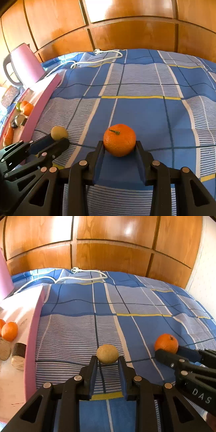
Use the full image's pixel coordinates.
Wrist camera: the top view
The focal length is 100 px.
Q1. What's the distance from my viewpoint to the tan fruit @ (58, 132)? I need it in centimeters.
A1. 13.1 centimeters.

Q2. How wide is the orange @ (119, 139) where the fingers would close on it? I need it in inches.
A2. 1.4 inches.

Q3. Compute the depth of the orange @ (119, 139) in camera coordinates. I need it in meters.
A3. 0.103 meters.

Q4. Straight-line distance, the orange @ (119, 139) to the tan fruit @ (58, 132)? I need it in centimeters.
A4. 9.3 centimeters.

